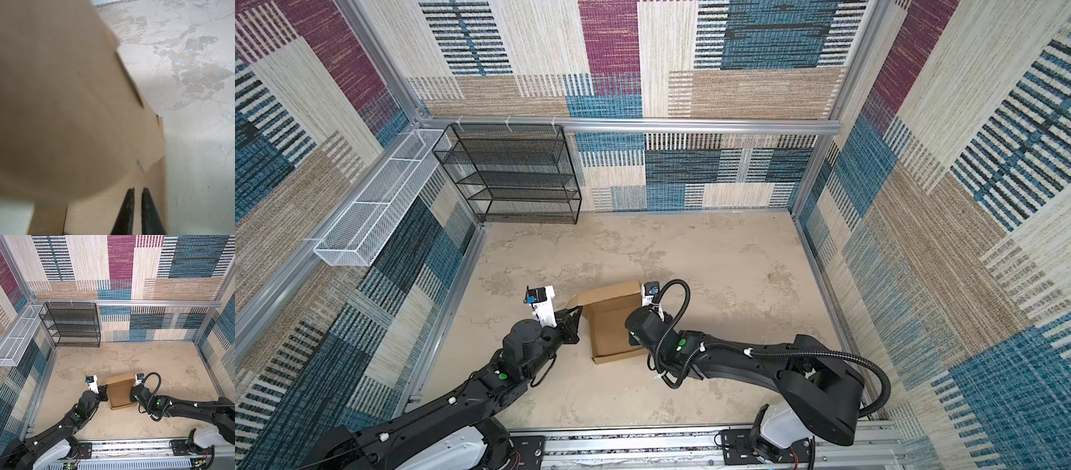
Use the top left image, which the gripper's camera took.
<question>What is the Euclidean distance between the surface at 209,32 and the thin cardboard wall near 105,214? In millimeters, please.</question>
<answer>Straight line: 361 millimeters.</answer>
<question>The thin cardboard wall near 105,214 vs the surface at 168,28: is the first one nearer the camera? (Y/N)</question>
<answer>Y</answer>
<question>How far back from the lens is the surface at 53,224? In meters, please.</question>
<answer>The surface at 53,224 sits about 0.188 meters away.</answer>
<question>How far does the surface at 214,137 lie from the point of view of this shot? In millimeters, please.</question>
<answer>About 181 millimeters from the camera.</answer>
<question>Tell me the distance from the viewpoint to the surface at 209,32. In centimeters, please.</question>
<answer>It's about 26.5 centimeters away.</answer>
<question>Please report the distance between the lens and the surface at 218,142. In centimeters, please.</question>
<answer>Looks like 17.7 centimeters.</answer>
